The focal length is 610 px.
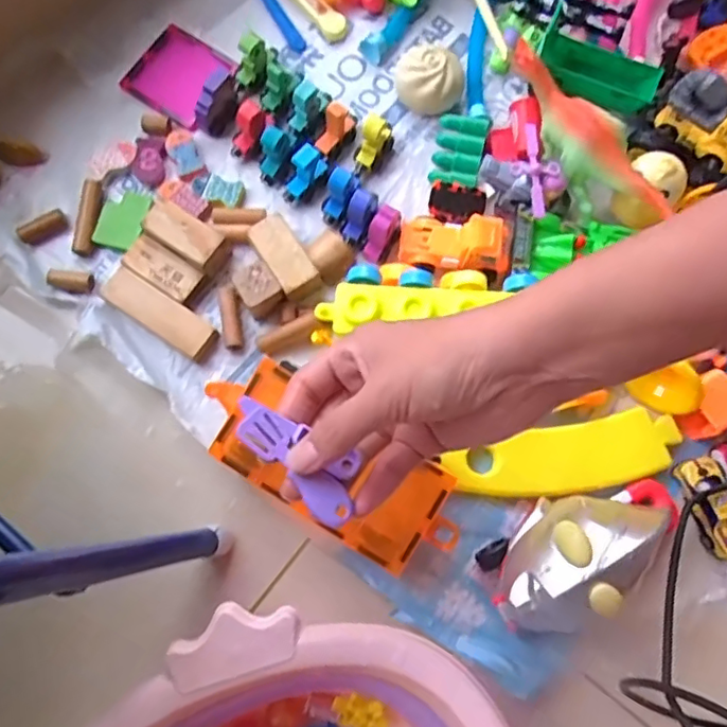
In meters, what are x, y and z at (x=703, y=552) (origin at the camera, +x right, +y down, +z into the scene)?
(0.246, 0.137, 0.443)

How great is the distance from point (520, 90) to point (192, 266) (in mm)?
317

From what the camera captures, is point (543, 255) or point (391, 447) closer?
point (391, 447)

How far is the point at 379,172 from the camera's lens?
0.506 metres

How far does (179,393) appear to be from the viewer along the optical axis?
1.507 ft

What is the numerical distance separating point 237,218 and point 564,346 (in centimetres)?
31.1

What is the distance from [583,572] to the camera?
1.176 ft

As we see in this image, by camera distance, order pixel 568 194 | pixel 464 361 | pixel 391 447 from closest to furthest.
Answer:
pixel 464 361 < pixel 391 447 < pixel 568 194

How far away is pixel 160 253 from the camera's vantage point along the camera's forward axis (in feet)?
1.539

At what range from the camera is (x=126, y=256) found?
46.9 cm

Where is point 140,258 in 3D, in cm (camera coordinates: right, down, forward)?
(-17.1, -8.1, 46.9)

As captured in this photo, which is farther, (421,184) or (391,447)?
(421,184)

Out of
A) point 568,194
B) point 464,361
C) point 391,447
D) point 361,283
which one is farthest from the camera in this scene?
point 568,194

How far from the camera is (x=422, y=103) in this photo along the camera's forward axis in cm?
50.3

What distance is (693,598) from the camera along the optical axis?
0.417m

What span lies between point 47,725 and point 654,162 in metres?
0.643

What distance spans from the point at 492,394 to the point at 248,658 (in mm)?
203

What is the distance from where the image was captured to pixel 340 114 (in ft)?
1.548

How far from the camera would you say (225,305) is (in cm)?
46.3

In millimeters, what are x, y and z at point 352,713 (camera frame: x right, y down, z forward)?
(-7, 227, 396)

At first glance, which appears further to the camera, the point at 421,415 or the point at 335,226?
the point at 335,226

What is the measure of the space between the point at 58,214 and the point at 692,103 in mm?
491

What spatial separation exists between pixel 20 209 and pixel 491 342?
41.6 centimetres
